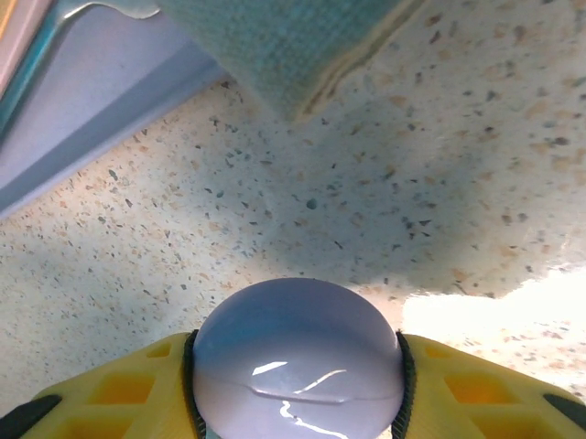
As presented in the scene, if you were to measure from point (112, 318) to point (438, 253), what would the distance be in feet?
0.552

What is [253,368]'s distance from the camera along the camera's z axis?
7.3 centimetres

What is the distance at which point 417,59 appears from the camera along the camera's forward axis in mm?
76

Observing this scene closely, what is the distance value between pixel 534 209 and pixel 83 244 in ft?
0.574

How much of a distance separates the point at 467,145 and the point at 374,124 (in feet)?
0.071

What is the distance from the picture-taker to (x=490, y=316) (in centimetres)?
9.7

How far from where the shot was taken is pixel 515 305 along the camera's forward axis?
93mm

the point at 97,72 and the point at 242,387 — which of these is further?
the point at 97,72

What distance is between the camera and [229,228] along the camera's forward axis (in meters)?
0.122

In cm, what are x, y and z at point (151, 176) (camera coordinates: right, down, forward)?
(-5.0, -1.6, 12.6)

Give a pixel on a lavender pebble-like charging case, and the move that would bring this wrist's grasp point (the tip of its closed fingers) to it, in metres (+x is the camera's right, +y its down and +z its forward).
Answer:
[298,357], offset (-0.001, -0.008, -0.021)

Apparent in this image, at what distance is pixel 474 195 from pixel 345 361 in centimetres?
4.9

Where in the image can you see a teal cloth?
(275,47)

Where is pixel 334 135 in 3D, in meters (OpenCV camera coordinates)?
(0.010, -0.022, 0.092)

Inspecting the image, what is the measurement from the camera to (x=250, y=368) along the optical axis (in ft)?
0.239

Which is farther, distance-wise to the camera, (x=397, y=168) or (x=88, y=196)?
(x=88, y=196)

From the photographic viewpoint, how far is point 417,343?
84 mm

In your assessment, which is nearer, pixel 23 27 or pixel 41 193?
pixel 23 27

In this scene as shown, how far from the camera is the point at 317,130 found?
3.67 inches
